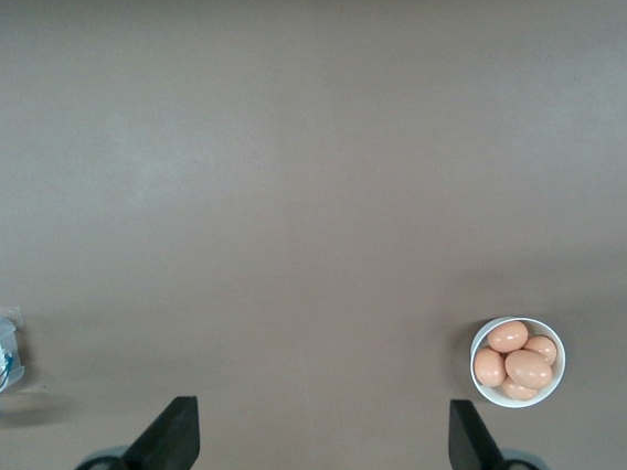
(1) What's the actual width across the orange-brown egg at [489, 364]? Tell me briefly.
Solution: roughly 1.4 in
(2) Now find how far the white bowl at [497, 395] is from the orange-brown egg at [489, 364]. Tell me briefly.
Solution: Around 1.9 in.
